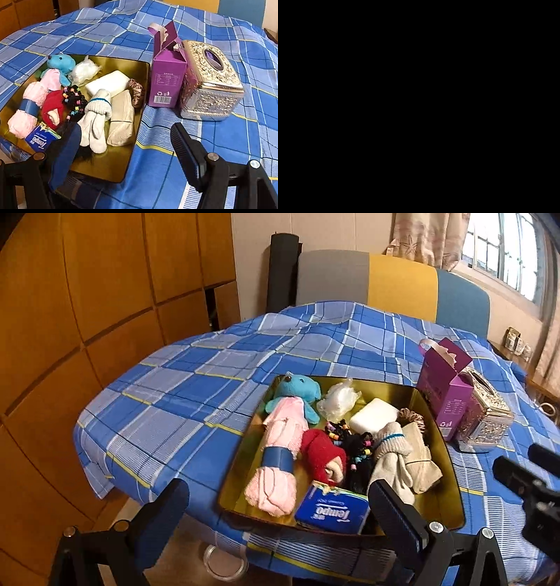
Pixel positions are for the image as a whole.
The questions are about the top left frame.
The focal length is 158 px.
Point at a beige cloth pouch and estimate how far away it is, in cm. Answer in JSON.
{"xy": [122, 121], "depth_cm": 27.3}
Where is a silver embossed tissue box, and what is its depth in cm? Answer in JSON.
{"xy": [211, 87], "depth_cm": 24.1}
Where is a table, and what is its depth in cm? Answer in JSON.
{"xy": [257, 121], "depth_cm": 29.0}
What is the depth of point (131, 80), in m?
0.339
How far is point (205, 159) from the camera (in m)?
0.071
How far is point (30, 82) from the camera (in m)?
0.339
